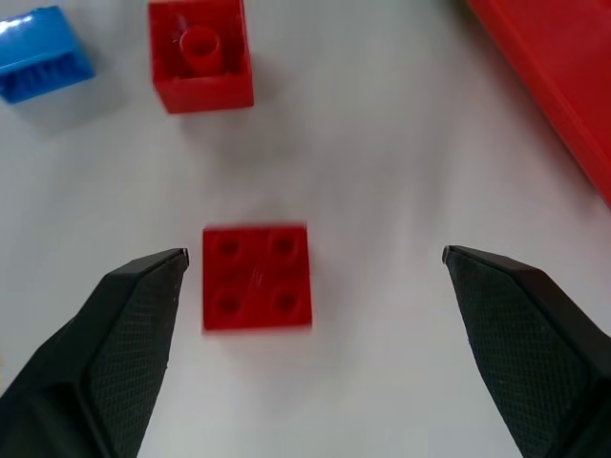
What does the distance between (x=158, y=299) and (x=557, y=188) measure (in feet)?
0.50

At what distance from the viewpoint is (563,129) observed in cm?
13.9

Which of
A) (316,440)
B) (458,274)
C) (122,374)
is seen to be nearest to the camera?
(122,374)

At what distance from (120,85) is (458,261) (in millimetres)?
136

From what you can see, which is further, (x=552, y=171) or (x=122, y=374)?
(x=552, y=171)

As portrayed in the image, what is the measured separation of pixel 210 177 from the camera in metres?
0.14

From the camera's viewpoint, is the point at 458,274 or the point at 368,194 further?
the point at 368,194

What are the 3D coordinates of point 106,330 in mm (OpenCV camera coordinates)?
(-32, 17, 62)

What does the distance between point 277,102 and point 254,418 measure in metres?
0.12

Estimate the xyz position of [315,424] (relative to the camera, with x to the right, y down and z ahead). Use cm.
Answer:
(0.5, 6.5, 12.5)

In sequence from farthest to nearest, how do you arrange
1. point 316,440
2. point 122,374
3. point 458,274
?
point 316,440, point 458,274, point 122,374

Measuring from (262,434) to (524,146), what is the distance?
148mm

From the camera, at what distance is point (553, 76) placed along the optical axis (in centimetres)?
13.7

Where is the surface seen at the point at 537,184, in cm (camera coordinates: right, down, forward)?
(9.5, -1.7, 15.0)

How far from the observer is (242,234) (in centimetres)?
11.7

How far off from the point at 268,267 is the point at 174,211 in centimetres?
4.7

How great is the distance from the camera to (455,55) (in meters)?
0.16

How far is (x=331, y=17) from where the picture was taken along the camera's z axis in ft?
0.53

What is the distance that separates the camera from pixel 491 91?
0.16 m

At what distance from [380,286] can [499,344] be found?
0.195 ft

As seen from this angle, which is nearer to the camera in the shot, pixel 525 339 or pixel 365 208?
pixel 525 339

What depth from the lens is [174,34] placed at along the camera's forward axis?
0.415 feet

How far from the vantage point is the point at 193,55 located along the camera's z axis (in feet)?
0.41
